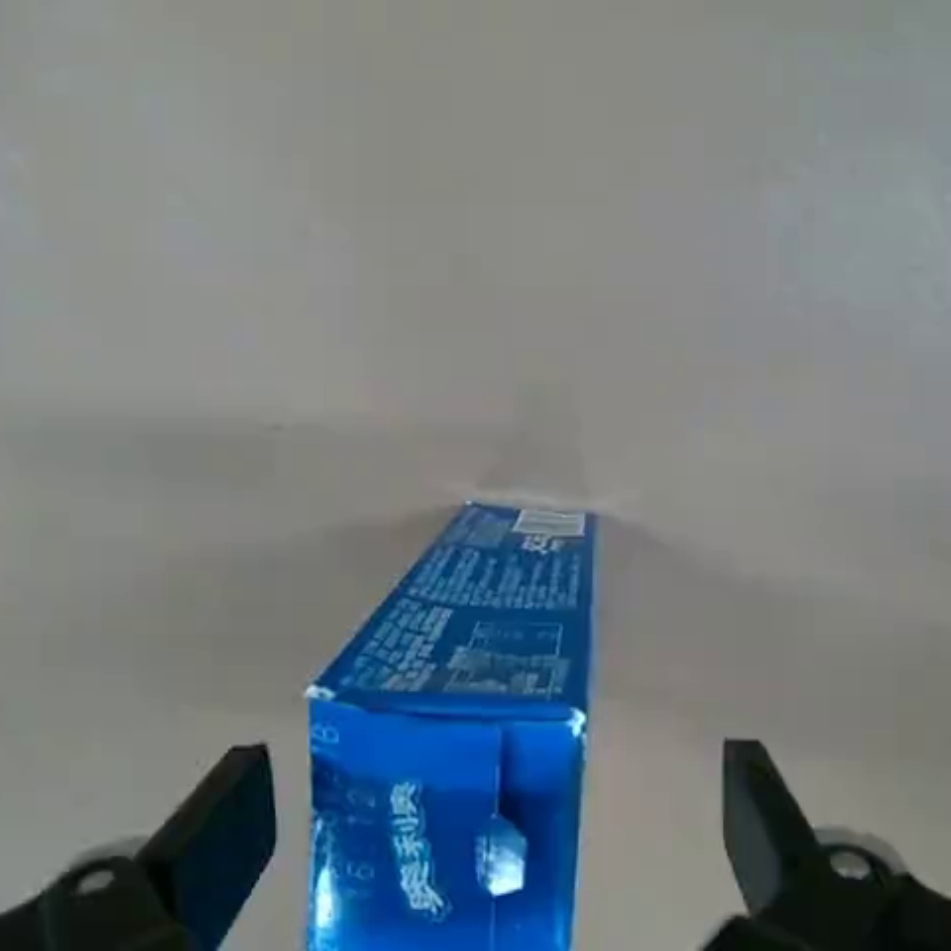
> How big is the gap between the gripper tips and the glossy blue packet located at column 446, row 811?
around 0.7 inches
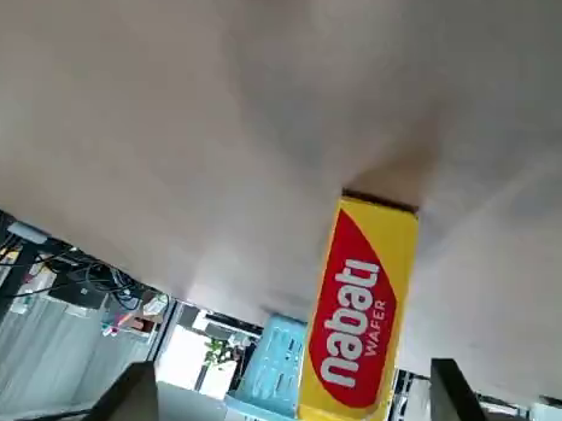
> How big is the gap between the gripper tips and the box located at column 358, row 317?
around 1.4 inches
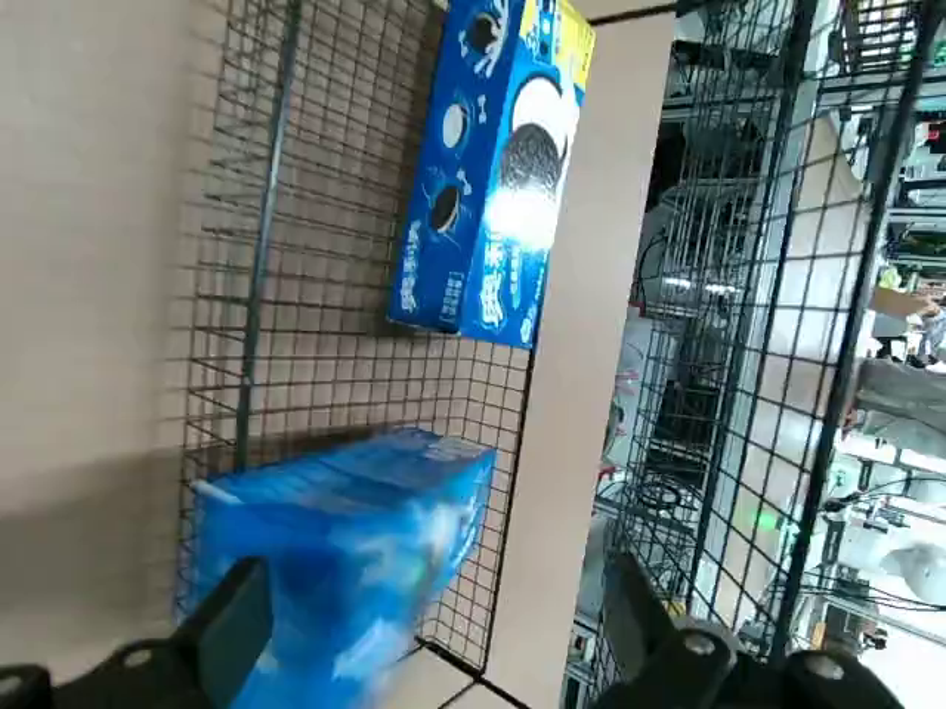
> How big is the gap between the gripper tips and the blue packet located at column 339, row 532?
around 1.4 inches
